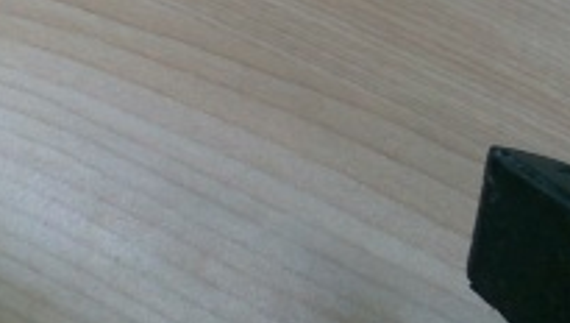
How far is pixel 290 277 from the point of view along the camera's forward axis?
134 mm

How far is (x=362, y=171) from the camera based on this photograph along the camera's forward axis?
146 mm

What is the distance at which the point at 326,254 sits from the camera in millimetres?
137

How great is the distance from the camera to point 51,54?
0.146 meters

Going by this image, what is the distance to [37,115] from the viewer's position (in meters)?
0.139

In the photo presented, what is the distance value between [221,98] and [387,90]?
0.041 metres

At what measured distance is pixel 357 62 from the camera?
157 millimetres

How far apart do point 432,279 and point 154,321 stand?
60 mm

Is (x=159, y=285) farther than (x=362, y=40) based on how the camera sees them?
No

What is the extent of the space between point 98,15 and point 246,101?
4.6 centimetres

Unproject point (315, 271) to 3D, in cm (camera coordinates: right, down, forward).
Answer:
(0.6, 2.4, 13.5)

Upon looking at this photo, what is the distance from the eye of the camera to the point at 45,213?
0.426 ft

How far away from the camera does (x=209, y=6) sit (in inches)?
6.21

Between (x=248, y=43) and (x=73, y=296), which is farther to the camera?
(x=248, y=43)

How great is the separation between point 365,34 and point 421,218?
4.9 cm

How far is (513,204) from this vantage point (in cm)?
9.3

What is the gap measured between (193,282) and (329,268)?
0.030 metres

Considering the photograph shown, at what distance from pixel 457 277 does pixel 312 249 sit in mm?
31

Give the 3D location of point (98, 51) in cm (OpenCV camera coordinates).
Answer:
(-4.7, -2.8, 14.8)

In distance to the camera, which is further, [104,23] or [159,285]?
[104,23]

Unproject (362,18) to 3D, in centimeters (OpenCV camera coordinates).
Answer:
(2.0, -3.8, 16.3)
